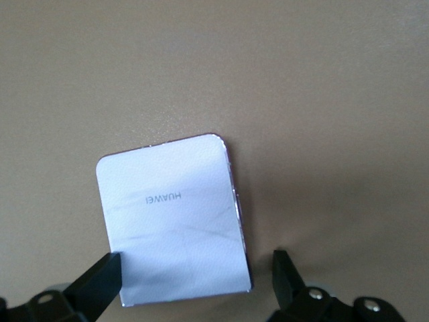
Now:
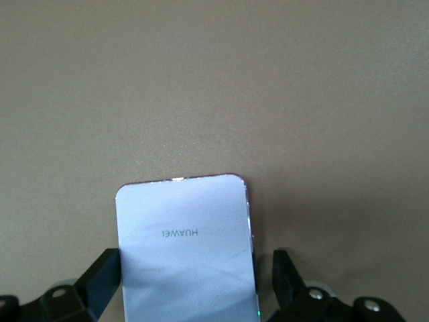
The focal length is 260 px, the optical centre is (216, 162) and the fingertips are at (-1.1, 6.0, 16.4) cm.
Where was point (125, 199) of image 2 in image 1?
[105, 170]
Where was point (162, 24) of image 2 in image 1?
out of view
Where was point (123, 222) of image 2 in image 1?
[106, 193]
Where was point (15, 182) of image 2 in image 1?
out of view
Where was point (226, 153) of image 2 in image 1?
[205, 116]
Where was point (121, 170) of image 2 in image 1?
[101, 144]
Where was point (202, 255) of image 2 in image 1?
[187, 217]
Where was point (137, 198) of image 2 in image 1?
[118, 168]
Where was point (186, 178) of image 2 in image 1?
[165, 142]
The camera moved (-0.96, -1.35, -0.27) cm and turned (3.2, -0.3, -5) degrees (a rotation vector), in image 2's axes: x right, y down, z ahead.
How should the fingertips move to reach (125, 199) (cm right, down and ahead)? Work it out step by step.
Same point in image 1: (105, 170)
Lens distortion: small
Without the rotation = (105, 170) rotated by (-3.2, 0.3, 5) degrees = (105, 175)
Parallax in y = 175 - 199 = -24 px
Pixels from centre = 175 - 162 = 13 px
Depth = (focal length × move down - pixels from centre × move ahead) / parallax = (260 × (-1.35) - 13 × (-0.27)) / (-24) = (-351 - (-3.51)) / (-24) = -347.49 / (-24) = 14.5 cm
Right of the camera = (x - centre x) × depth / focal length = (125 - 216) × 14.5 / 260 = -5.1 cm
Down from the camera = (y - centre y) × depth / focal length = (199 - 162) × 14.5 / 260 = 2.1 cm
Offset = (right, down, depth) - fingertips = (-5.1, 2.1, 14.5) - (-1.1, 6.0, 16.4) = (-4.0, -3.9, -1.9) cm
Is that point where the fingertips would close? no
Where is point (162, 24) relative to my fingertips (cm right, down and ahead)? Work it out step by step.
Same point in image 1: out of view, so can't triangulate
Estimated depth ≈ 16.8 cm
Right of the camera = (x - centre x) × depth / focal length = (162 - 216) × 16.8 / 260 = -3.5 cm
Down from the camera = (y - centre y) × depth / focal length = (24 - 162) × 16.8 / 260 = -8.9 cm
Offset = (right, down, depth) - fingertips = (-3.5, -8.9, 16.8) - (-1.1, 6.0, 16.4) = (-2.4, -14.9, 0.4) cm
Is that point where the fingertips would close? no
